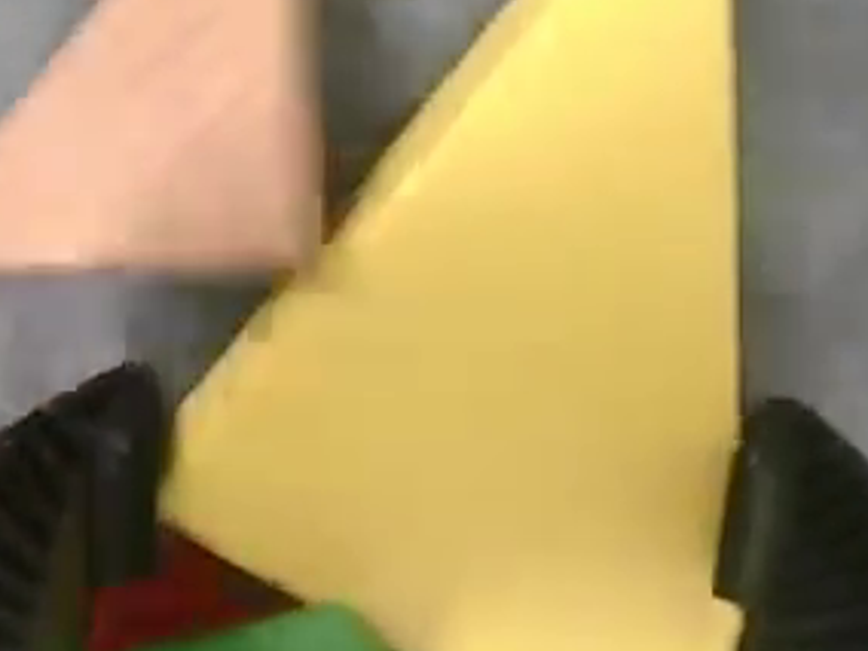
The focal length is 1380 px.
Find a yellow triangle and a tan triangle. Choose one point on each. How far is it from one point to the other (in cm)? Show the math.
Yellow triangle: pixel (466, 438), depth ≈ 11.3 cm
Tan triangle: pixel (160, 151), depth ≈ 10.7 cm
Offset in the image plane ≈ 3.4 cm
Depth offset = 11.3 − 10.7 = 0.6 cm
Total distance = √(offset in the image plane² + depth offset²) = √(3.4² + 0.6²) = 3.5 cm
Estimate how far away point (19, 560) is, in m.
0.100
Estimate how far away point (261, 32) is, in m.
0.103
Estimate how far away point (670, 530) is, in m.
0.116
